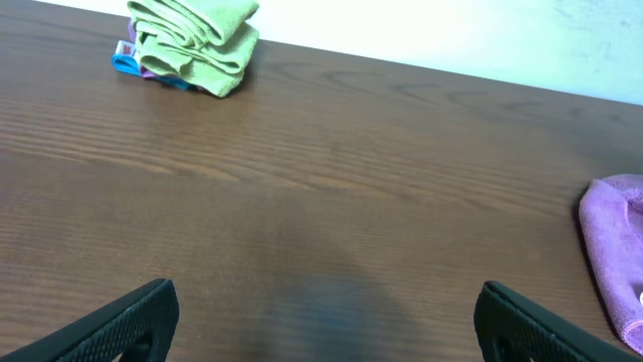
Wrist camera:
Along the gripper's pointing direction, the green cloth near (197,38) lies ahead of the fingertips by 325 mm.
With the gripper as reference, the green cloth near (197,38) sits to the left.
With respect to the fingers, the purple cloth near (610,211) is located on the right.
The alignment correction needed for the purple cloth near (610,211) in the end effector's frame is 322 mm to the right and 118 mm down.
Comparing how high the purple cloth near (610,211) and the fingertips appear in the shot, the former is higher.
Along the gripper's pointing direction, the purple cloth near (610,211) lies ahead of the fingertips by 242 mm.
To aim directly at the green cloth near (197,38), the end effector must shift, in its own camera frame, up.
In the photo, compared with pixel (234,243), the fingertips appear lower.
